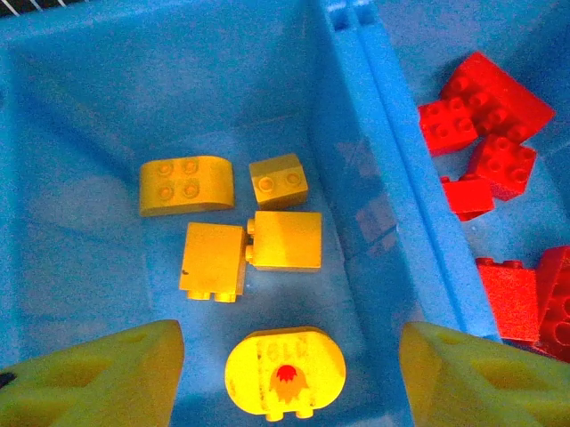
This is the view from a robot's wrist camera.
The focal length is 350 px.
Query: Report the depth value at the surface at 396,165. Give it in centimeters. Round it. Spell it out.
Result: twelve centimetres
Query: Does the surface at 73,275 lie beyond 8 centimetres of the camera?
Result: yep
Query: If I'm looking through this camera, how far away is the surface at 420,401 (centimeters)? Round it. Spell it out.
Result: eight centimetres
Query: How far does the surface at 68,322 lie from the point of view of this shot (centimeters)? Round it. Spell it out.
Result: fourteen centimetres
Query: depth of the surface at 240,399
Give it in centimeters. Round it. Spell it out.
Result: eighteen centimetres
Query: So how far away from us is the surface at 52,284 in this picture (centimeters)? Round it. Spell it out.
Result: fourteen centimetres
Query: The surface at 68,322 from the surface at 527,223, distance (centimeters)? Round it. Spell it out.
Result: twenty-six centimetres
